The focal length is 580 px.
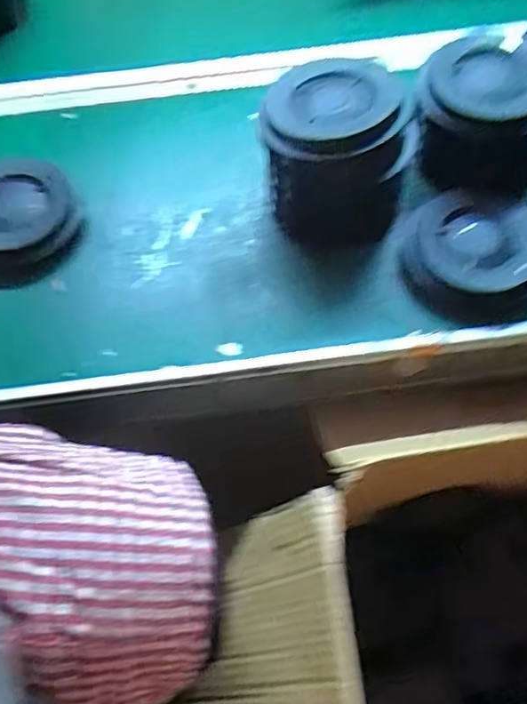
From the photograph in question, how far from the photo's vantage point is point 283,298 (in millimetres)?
507

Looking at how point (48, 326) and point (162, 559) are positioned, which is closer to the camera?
point (162, 559)

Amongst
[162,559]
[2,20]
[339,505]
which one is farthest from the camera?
[2,20]

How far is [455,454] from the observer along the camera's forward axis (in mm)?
484

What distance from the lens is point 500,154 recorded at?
1.720 feet

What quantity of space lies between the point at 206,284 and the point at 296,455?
24.4 centimetres

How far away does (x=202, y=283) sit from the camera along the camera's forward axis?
0.513 meters

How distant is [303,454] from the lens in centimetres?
65.2

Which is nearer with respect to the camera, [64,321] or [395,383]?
[64,321]

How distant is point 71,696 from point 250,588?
0.210 metres

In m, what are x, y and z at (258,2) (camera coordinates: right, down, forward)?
(-0.011, -0.729, 1.223)

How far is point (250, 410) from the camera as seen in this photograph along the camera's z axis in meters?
0.641

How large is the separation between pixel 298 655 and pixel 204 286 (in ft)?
1.017

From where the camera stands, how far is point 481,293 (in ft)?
1.583

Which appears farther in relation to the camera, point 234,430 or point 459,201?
point 234,430

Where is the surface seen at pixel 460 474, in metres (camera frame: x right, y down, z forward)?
(0.192, 0.119, 0.560)

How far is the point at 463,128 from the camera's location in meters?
0.511

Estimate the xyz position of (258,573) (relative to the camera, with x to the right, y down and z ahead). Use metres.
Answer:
(-0.005, 0.192, 0.493)

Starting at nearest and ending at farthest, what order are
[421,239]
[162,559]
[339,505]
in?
[162,559] → [339,505] → [421,239]

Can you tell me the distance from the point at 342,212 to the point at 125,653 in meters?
0.390

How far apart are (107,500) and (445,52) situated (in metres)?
0.482

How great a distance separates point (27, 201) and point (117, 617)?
0.381 meters

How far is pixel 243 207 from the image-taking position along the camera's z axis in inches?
21.57
